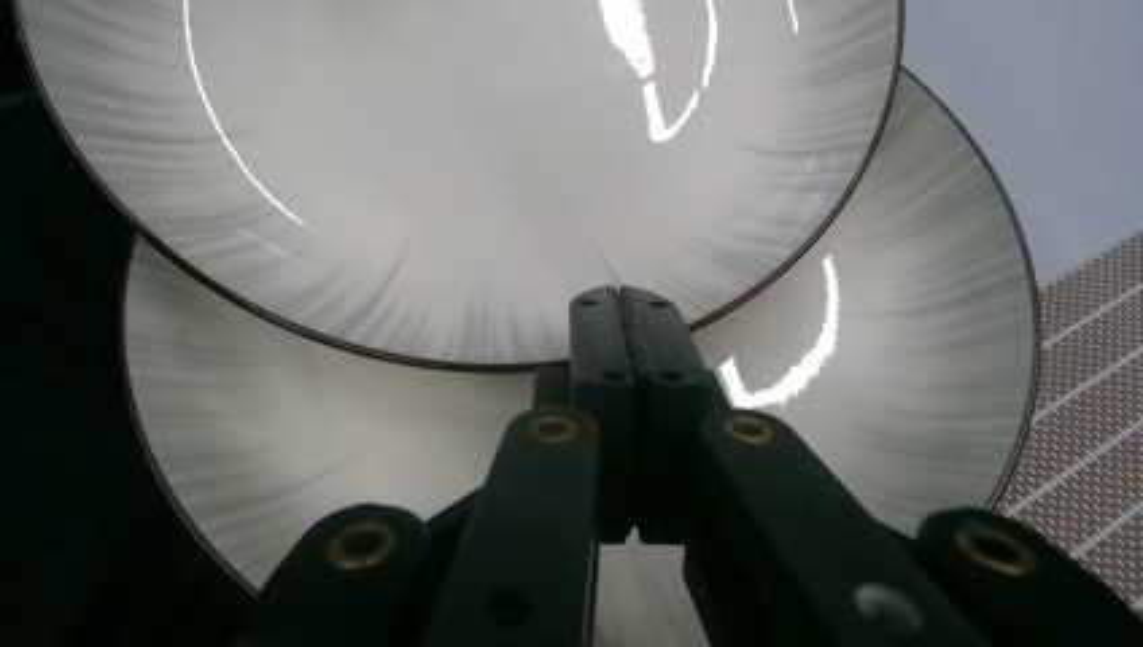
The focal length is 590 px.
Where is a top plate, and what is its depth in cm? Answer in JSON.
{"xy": [411, 168], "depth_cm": 15.4}
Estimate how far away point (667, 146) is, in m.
0.161
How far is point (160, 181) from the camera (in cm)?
11.5
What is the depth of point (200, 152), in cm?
12.6
